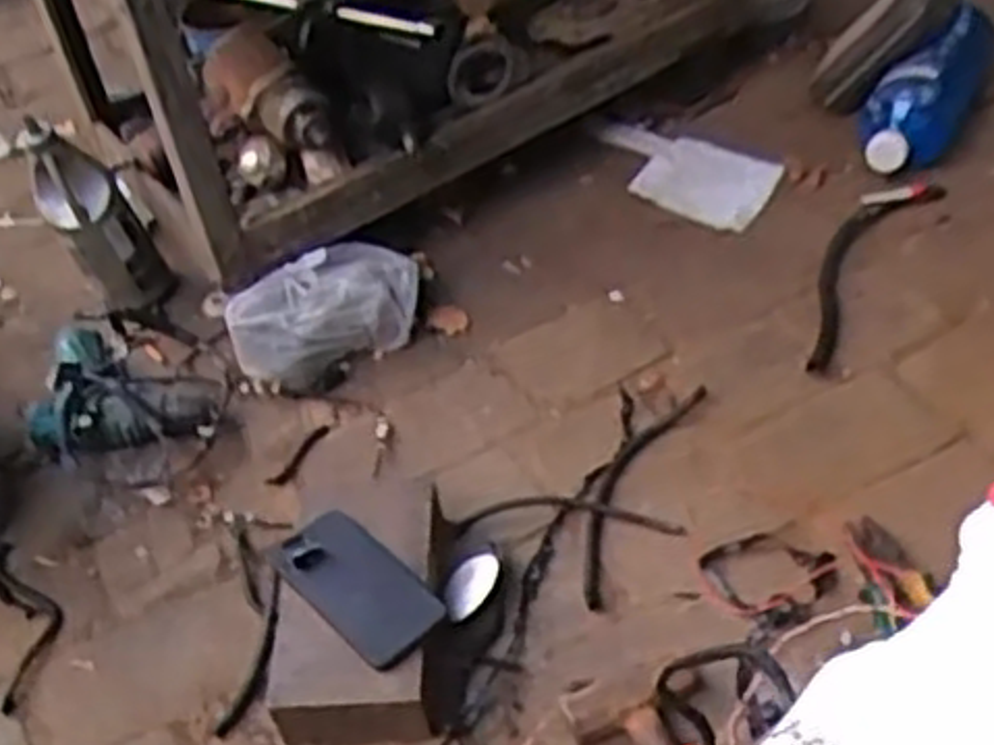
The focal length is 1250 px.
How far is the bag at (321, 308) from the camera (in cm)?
122.2
